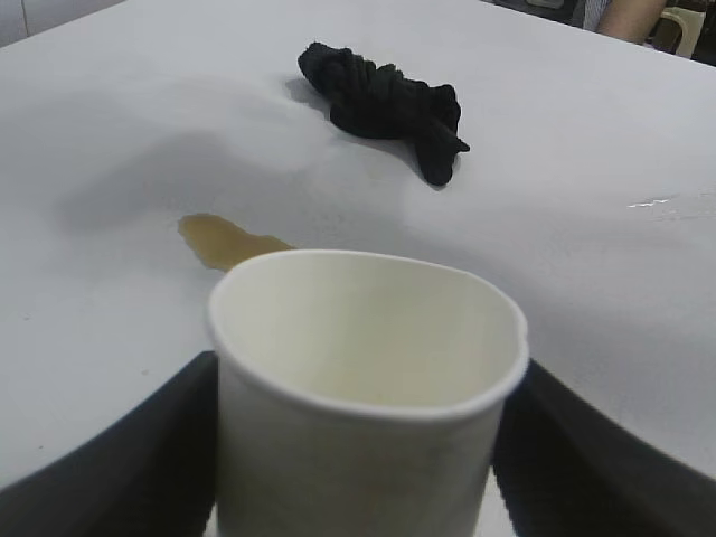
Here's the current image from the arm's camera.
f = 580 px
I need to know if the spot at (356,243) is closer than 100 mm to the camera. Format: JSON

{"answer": false}

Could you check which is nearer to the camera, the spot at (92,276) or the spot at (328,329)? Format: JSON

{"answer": "spot at (328,329)"}

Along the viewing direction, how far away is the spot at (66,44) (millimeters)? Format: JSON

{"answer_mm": 394}

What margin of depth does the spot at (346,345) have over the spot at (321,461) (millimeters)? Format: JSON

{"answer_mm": 48}

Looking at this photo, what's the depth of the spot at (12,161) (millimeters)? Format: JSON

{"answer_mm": 272}

